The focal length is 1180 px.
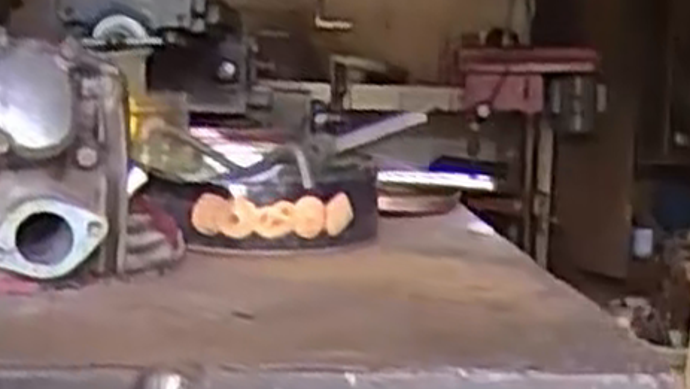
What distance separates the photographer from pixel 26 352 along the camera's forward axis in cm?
45.3

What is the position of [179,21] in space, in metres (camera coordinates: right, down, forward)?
(-0.236, -0.248, 1.738)

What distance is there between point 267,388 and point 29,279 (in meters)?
0.16

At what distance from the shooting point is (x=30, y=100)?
0.54 metres

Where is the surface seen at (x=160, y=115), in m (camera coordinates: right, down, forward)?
(-0.131, -0.056, 0.856)

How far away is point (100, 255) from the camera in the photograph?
0.57 metres

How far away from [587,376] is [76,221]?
249 millimetres

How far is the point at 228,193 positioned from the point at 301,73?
64.22 inches

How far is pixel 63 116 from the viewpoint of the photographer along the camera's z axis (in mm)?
552

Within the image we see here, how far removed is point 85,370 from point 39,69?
0.16 metres

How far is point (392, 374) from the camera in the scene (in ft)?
1.48

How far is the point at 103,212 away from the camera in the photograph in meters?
0.56

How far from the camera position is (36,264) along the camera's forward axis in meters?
0.56

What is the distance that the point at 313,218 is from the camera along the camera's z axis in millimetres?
698

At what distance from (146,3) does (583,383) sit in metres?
1.38

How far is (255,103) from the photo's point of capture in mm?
2184

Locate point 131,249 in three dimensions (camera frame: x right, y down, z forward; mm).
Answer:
(-104, 27, 590)

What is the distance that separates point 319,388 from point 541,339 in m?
0.12
